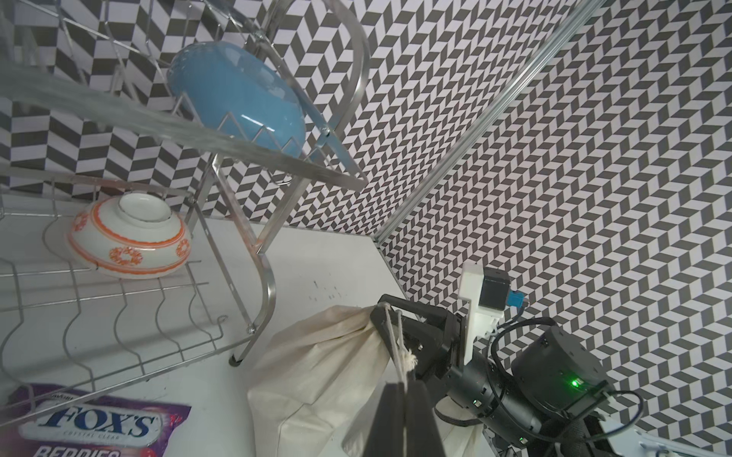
Give me the depth of the point at [192, 144]. In cm, please.
=> 13.5
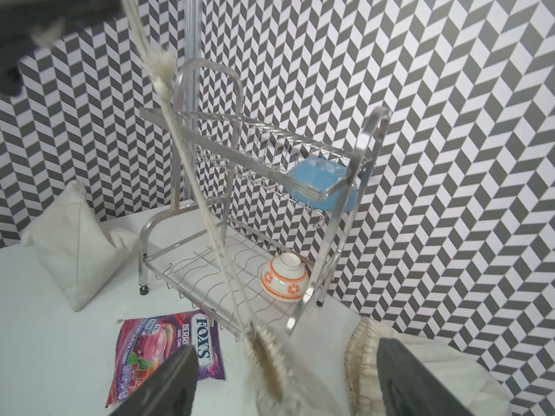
Give me the depth of the point at [193, 35]. In cm, please.
=> 63.0
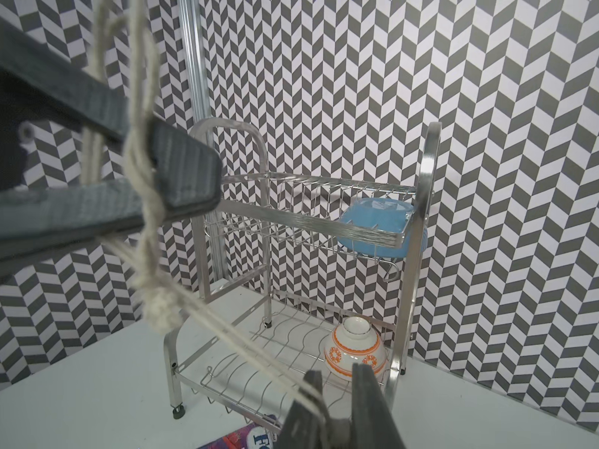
Give me the depth of the point at [406, 418]. In cm, please.
=> 39.4
